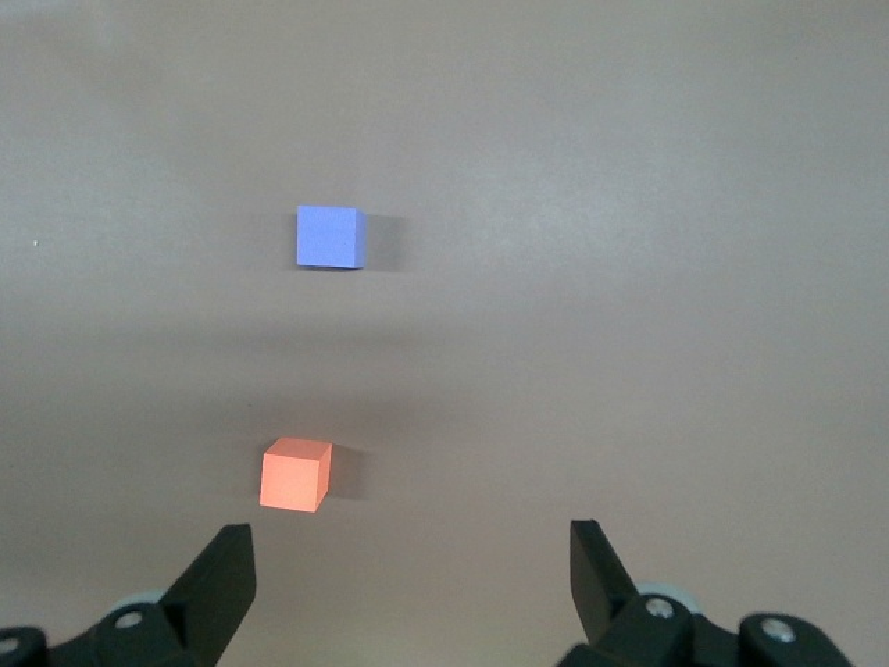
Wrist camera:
With 30 centimetres more along my pointing direction, would I still be short of the blue block?
Answer:
Yep
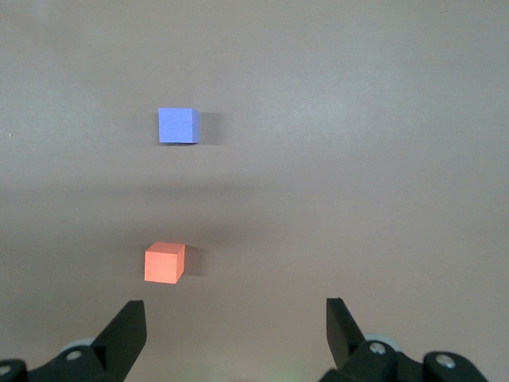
With 20 centimetres more along my pointing direction, would I still be short of the blue block?
Answer:
Yep
